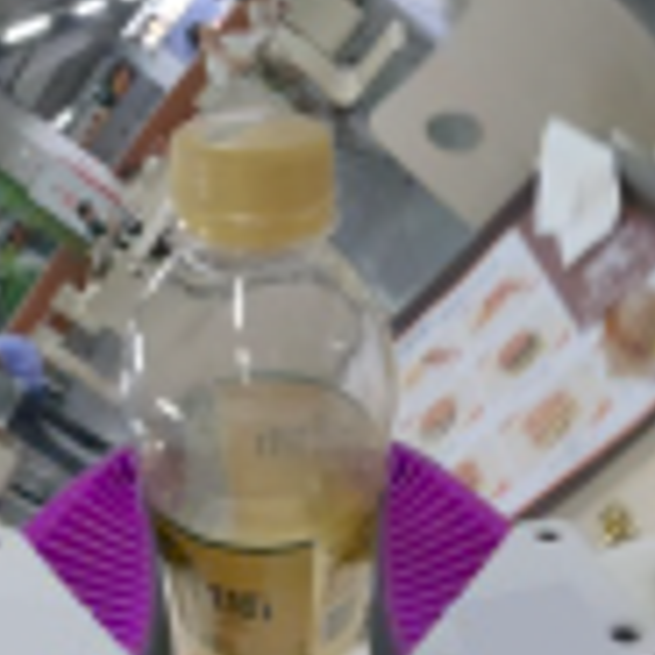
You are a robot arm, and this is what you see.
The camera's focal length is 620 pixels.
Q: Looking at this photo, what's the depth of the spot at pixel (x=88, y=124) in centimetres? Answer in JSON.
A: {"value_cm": 645.5}
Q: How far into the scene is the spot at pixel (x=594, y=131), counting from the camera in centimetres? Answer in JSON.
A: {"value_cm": 66.0}
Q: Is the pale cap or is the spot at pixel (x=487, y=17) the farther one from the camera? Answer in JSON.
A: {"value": "spot at pixel (x=487, y=17)"}
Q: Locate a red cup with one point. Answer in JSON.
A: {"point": null}
